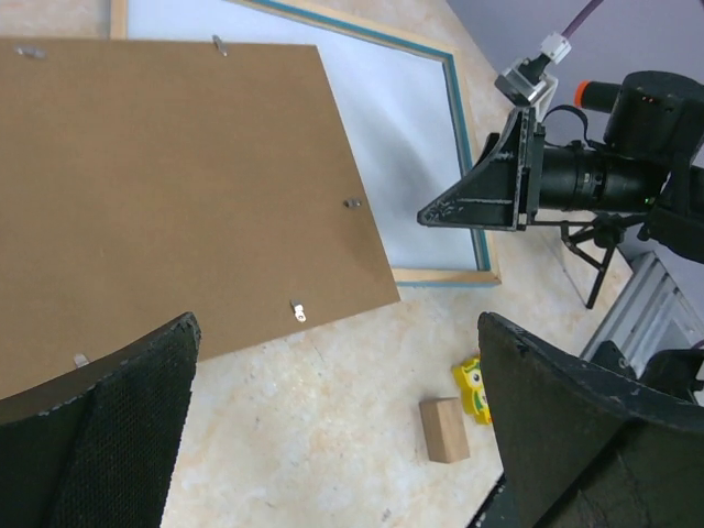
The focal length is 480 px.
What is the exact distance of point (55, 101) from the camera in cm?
40.3

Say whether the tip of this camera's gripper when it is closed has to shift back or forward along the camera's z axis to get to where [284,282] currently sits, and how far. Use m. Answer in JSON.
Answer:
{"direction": "forward", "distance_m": 0.294}

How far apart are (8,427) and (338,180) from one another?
17.91 inches

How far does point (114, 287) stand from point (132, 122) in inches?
6.18

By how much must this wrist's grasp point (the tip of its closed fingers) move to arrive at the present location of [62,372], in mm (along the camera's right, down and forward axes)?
(-210, 61, 193)

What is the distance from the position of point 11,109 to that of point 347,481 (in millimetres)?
439

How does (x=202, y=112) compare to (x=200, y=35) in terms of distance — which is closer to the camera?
(x=202, y=112)

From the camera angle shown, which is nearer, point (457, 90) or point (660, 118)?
point (660, 118)

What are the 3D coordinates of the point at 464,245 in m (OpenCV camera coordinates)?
(0.138, -0.022, 0.589)

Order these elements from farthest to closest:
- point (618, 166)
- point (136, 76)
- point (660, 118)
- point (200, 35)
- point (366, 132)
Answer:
point (366, 132) → point (200, 35) → point (136, 76) → point (618, 166) → point (660, 118)

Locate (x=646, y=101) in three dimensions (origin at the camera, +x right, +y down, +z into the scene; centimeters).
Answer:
(22.6, -12.4, 36.7)

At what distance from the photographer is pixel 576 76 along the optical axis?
701 mm

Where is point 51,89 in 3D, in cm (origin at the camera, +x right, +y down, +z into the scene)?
(-26.3, -15.2, 40.4)

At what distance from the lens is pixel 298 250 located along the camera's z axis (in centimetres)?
45.9

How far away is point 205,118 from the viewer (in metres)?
0.457

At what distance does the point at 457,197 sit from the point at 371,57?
0.285m

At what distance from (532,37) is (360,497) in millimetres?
665

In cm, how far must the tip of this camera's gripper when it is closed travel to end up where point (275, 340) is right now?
31.0

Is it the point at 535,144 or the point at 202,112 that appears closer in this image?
the point at 535,144

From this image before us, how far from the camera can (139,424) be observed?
102mm

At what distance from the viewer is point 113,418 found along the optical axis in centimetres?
9.1

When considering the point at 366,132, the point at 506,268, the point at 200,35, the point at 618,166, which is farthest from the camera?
the point at 506,268

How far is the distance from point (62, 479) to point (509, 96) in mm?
464

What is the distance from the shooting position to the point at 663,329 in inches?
29.15

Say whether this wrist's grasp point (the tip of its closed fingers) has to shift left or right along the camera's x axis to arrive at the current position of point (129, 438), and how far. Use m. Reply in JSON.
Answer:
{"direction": "left", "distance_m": 0.042}

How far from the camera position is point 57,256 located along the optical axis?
36.1cm

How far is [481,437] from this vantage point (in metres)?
0.529
